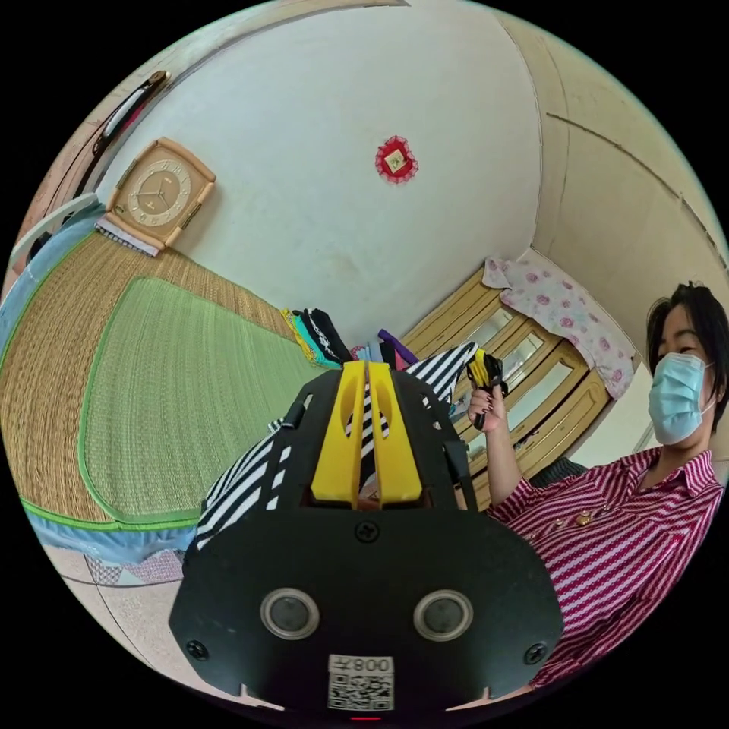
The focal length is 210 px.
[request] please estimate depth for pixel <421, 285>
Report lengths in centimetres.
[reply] About 210.5 centimetres
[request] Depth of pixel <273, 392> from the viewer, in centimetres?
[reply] About 81.8 centimetres
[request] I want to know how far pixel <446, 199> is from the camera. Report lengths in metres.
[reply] About 1.367 metres
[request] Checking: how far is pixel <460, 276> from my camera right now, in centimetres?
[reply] About 234.4 centimetres
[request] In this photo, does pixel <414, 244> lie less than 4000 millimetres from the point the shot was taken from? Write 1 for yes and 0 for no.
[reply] 1
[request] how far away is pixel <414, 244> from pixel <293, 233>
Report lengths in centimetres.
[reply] About 104.1 centimetres
